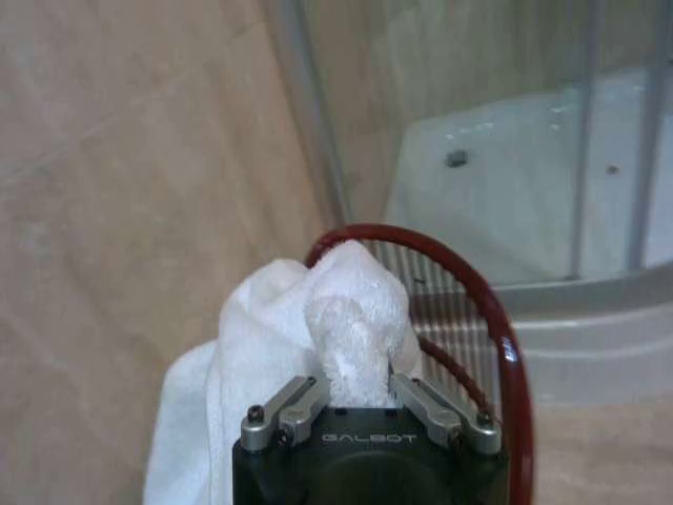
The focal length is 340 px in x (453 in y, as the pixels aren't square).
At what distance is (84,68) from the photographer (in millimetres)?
230

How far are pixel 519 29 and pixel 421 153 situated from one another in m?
0.17

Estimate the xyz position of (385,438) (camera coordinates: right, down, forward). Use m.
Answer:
(0.016, 0.050, 0.125)

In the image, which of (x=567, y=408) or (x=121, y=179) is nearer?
(x=121, y=179)

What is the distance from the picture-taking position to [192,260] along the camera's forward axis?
306mm

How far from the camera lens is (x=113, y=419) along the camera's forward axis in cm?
23.6

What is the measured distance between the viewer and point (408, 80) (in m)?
0.47

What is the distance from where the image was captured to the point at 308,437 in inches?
4.90

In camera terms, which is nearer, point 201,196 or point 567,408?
point 201,196

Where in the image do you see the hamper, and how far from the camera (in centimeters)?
(494, 326), 28.1 centimeters

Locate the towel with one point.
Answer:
[317,338]

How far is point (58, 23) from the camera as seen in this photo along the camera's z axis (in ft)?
0.71

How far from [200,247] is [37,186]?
0.13 meters

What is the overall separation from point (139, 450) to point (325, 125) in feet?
1.28

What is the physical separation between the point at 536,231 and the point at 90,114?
0.55 meters

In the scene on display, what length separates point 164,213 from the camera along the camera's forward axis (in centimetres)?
28.1

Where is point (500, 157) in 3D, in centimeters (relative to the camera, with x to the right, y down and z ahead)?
(22.6, -10.7, 48.3)

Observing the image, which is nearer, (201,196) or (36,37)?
(36,37)

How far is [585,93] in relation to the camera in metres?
0.42
